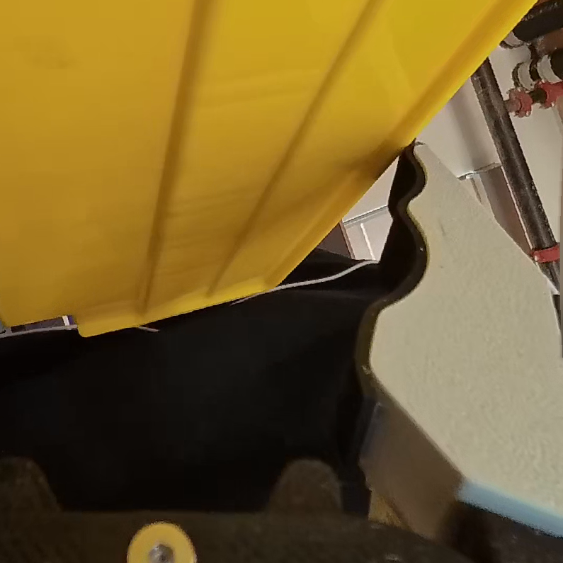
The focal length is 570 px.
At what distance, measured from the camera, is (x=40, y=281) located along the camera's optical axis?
0.14m

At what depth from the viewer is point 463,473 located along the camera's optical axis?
7.1cm

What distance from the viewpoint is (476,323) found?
87 millimetres

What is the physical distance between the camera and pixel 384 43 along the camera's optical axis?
0.10 m

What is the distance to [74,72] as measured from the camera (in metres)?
0.09

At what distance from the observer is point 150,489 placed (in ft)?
0.55

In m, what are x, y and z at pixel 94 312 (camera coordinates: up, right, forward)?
(-0.009, -0.058, 0.172)

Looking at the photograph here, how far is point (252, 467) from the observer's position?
0.18 m

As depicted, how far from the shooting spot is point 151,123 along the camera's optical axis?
3.93 inches

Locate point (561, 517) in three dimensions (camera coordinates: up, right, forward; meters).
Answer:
(-0.022, 0.026, 0.069)

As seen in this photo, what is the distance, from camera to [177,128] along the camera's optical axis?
4.22 inches
